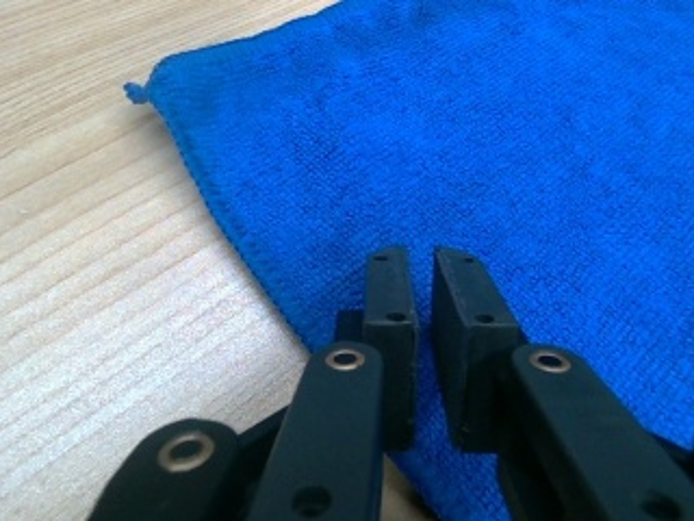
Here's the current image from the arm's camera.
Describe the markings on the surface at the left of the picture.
The pale surface has a wood-grain pattern of fine, roughly parallel lines.

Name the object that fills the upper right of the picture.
It is a blue cloth that looks like a microfiber towel.

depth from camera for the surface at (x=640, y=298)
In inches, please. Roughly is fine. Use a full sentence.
The distance from the camera to the surface at (x=640, y=298) comes out to 4 inches.

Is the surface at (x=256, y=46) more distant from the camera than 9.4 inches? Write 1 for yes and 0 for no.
0

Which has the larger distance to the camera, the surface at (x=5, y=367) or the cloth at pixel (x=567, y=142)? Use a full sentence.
In terms of distance to the camera, between the surface at (x=5, y=367) and the cloth at pixel (x=567, y=142) the larger belongs to the cloth at pixel (x=567, y=142).

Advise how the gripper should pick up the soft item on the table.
Pinch a corner or fold of the cloth between the jaws, then lift it gently.

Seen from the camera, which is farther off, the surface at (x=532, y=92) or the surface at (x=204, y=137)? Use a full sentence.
In this photo, of the surface at (x=532, y=92) and the surface at (x=204, y=137), the more distant one is the surface at (x=532, y=92).

